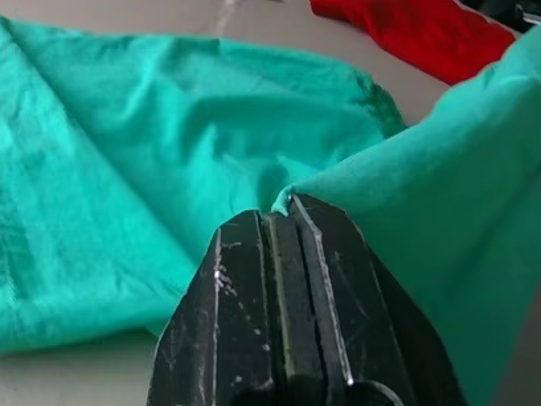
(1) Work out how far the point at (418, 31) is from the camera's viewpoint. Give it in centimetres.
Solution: around 57.3 centimetres
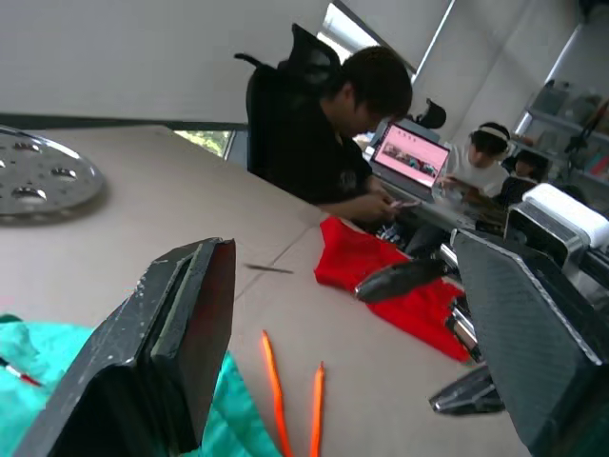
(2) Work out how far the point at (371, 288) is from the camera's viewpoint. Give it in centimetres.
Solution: around 21.6 centimetres
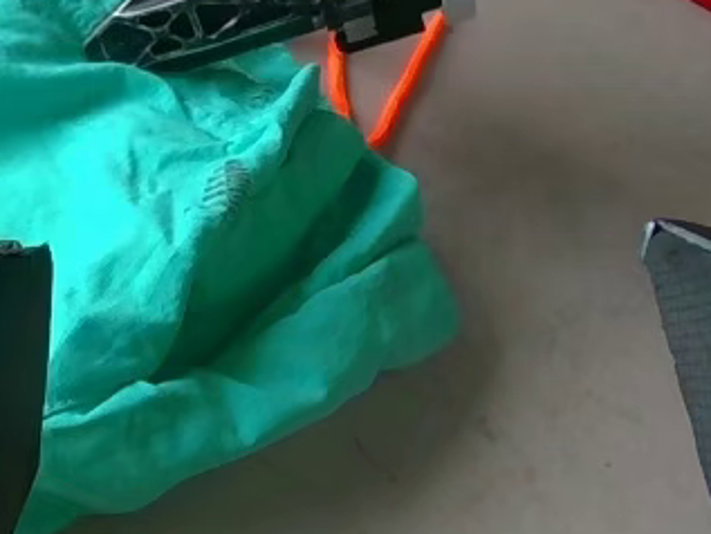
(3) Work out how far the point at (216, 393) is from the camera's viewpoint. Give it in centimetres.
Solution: around 18.5 centimetres
